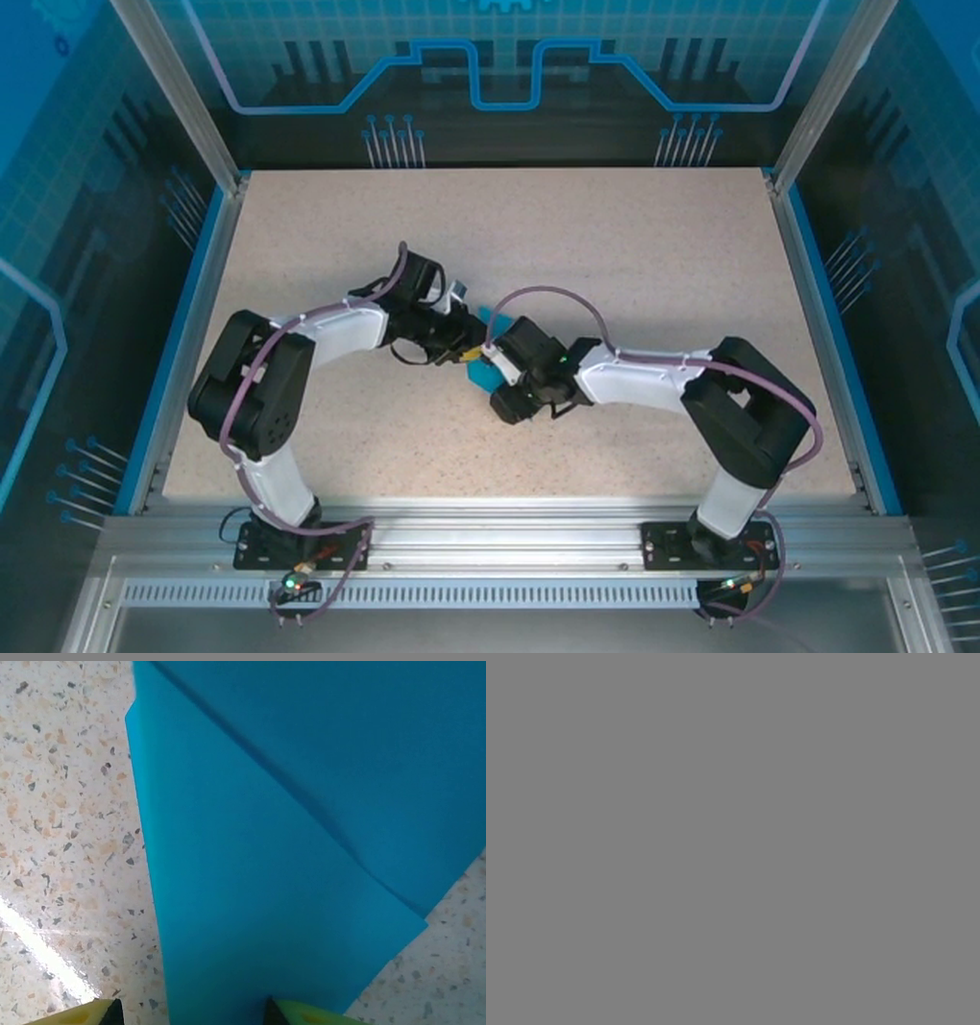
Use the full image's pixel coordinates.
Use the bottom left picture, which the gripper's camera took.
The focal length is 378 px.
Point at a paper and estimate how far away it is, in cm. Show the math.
Position in the image: (263, 885)
Edge pixels: (150, 875), (458, 875)
Size in the image = 458 - 150 = 308 px
Physical size ≈ 8.0 cm
Depth = focal length × physical size / size in the image = 378 × 8.0 / 308 = 9.8 cm
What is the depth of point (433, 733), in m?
0.095
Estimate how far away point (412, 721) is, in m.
0.096
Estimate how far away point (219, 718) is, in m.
0.100
